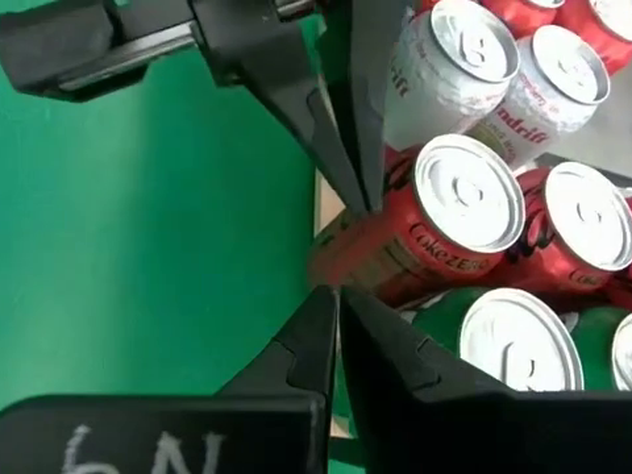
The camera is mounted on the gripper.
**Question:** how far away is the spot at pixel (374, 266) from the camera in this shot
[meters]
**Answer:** 0.199m.

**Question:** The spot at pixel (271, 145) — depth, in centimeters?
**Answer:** 35.1cm.

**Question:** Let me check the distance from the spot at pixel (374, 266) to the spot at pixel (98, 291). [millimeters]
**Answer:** 178mm.

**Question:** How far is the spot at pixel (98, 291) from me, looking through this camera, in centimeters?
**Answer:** 26.5cm.

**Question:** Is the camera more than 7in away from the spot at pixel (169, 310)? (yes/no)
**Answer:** Yes.

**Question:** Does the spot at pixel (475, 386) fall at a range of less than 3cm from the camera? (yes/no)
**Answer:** No.

